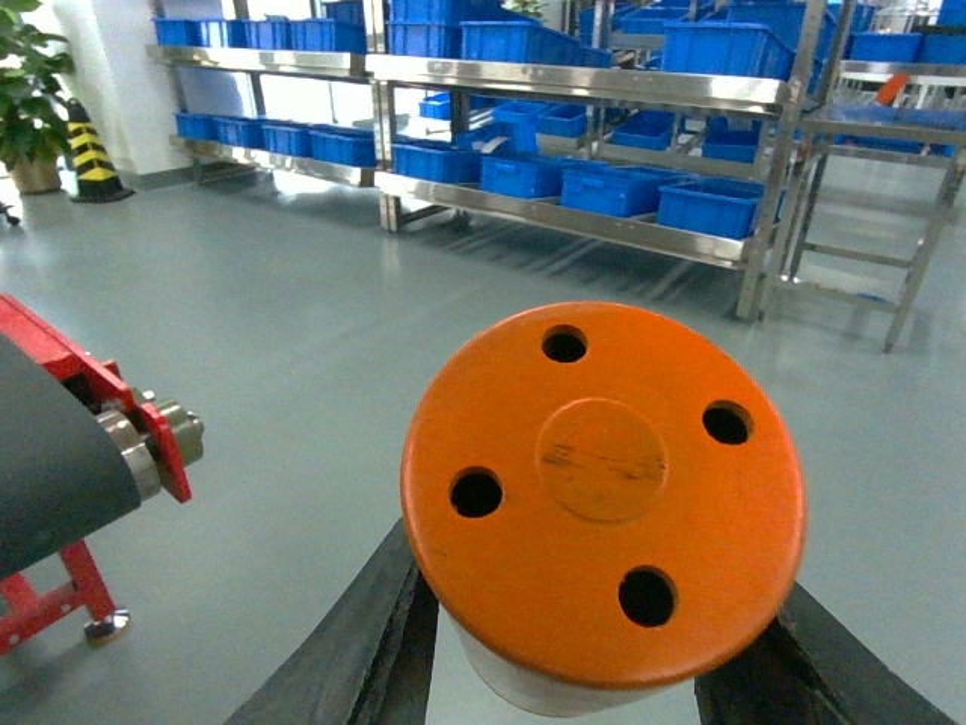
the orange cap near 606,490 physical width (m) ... 0.043
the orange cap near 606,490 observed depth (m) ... 0.065
